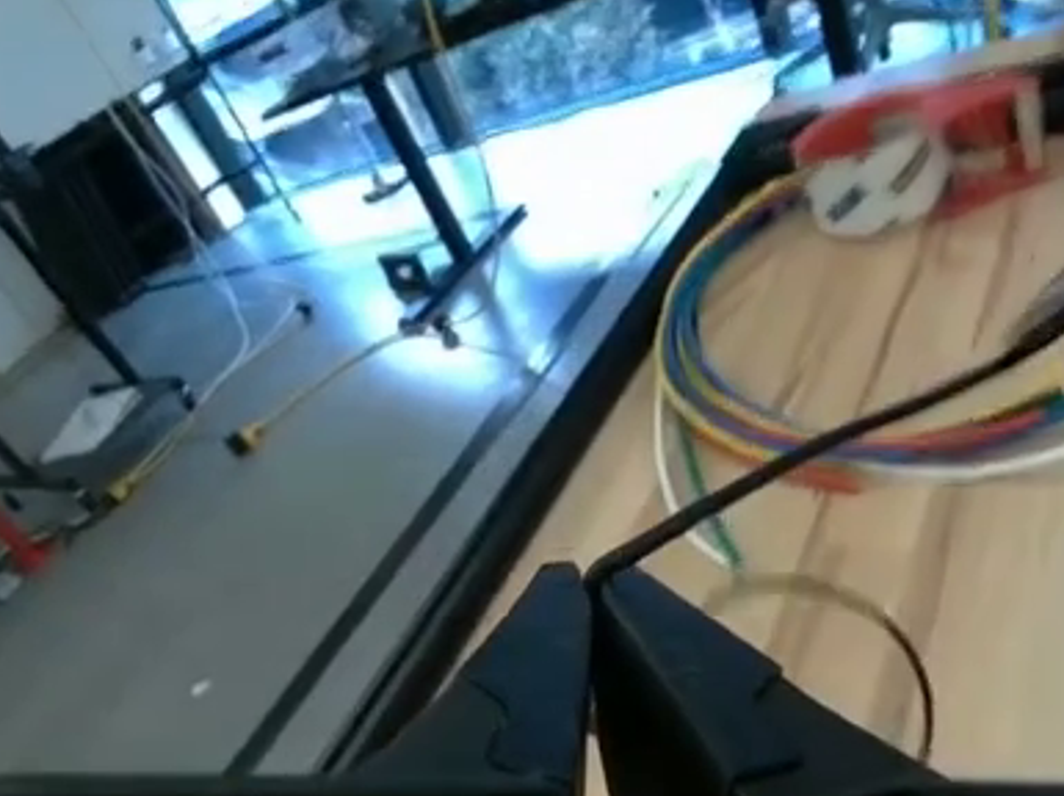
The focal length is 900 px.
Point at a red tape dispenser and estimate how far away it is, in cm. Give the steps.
Position in the image: (932, 147)
Opposite edges: (909, 89), (938, 216)
Span in the image = √((938 − 909)² + (216 − 89)²) = 130 px
Real span ≈ 7.9 cm
Distance from the camera = focal length × real span / span in the image = 900 × 7.9 / 130 = 54.7 cm
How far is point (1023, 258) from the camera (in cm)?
46.5
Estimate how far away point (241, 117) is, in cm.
422.7
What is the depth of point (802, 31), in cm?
291.3
